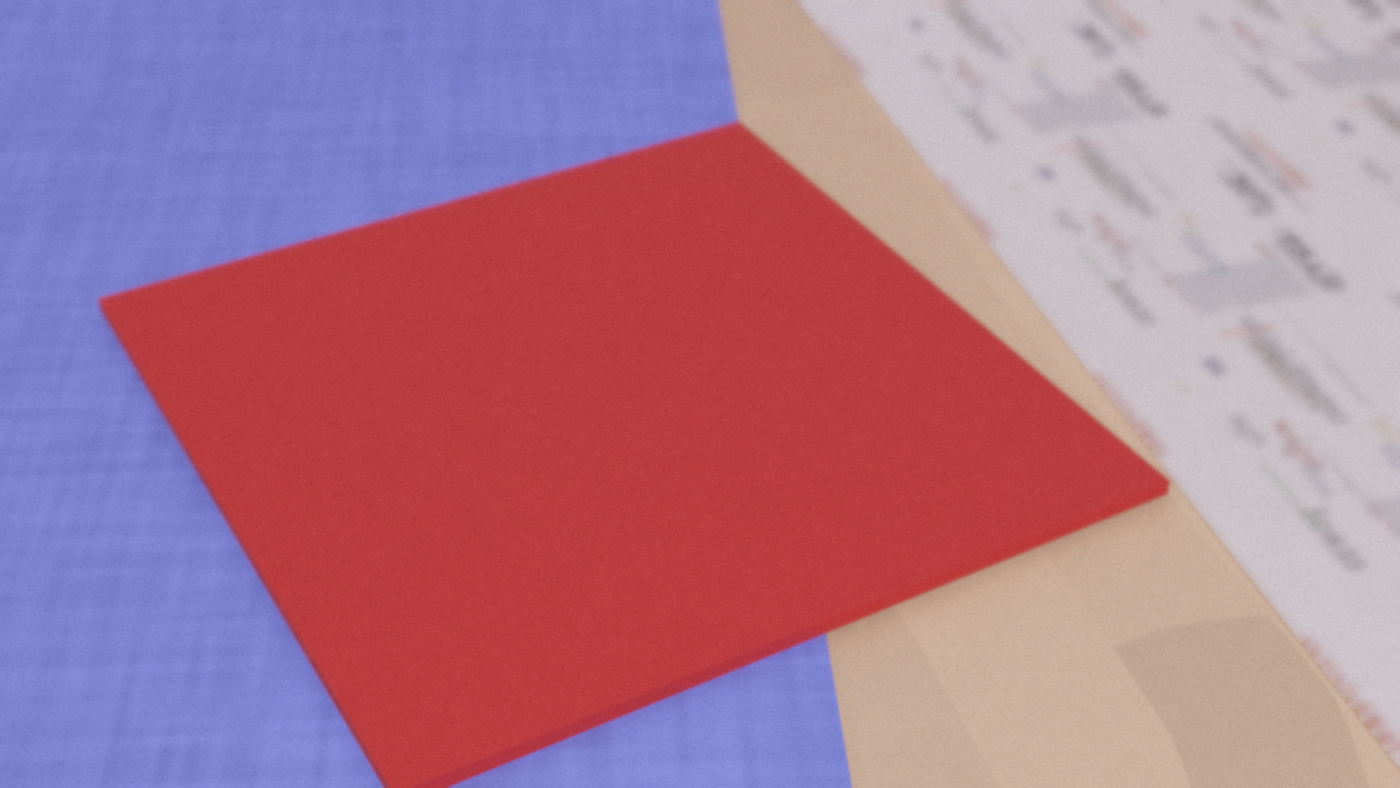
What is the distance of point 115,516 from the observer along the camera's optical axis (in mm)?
240

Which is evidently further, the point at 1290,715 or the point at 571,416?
the point at 571,416

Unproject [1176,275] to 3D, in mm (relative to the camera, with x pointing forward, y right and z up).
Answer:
(1598, 382, 95)

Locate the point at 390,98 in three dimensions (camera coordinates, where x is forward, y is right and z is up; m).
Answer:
(0.324, -0.050, 0.048)

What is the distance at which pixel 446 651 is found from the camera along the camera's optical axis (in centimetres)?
21.9

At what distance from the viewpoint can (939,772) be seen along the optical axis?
21.0 cm

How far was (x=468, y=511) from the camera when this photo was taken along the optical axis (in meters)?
0.24

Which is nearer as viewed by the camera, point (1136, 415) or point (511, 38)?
point (511, 38)

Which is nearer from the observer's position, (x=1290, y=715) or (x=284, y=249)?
(x=1290, y=715)

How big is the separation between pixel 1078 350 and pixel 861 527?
1.31 m

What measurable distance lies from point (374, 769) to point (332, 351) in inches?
2.90

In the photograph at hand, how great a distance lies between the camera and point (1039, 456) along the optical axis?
0.814 ft

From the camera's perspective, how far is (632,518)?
0.24 meters

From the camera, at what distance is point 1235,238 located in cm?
164.4

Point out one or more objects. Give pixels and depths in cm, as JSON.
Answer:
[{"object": "tile", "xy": [601, 442], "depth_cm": 24.9}]

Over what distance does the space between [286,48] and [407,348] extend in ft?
0.31

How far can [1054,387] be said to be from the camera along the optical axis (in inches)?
10.22
